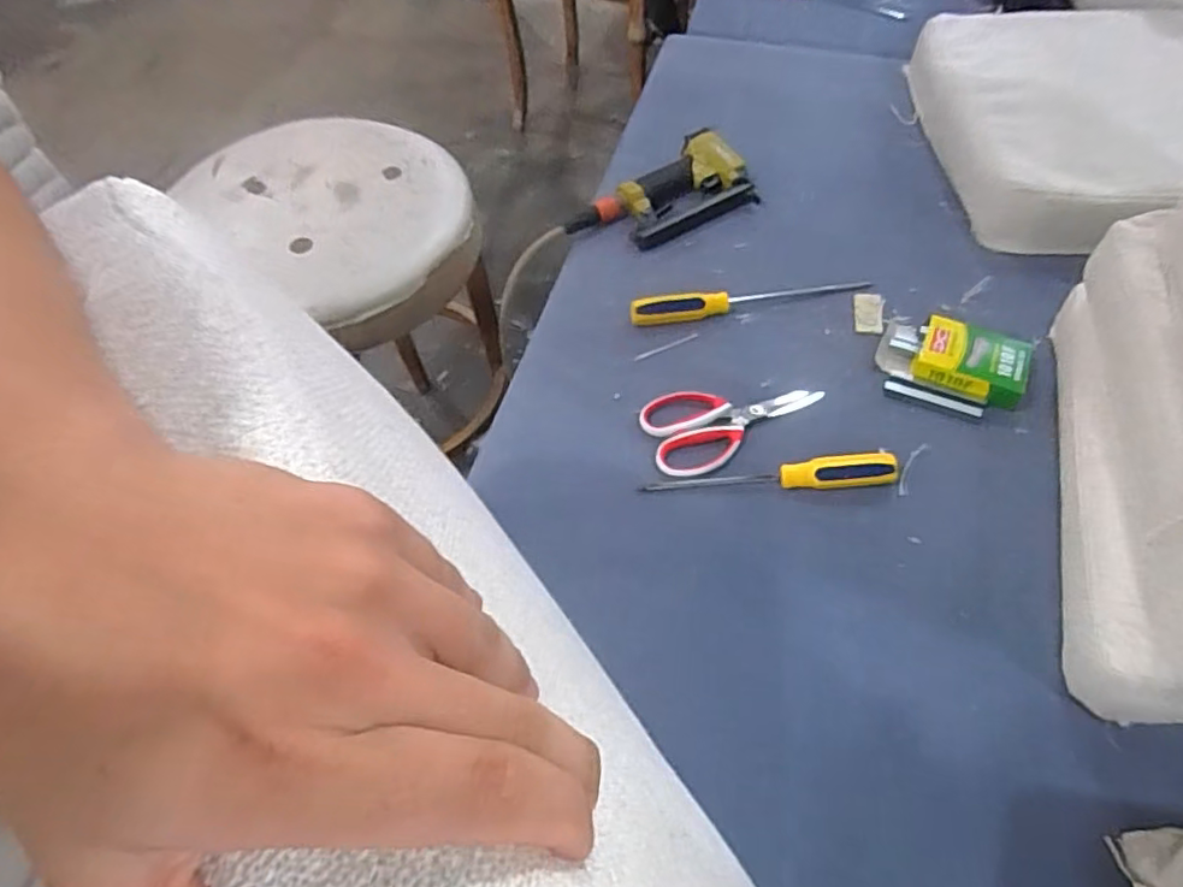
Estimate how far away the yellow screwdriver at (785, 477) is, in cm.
69.8
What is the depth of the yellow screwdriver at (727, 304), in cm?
83.6
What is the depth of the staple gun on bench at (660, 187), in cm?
93.1
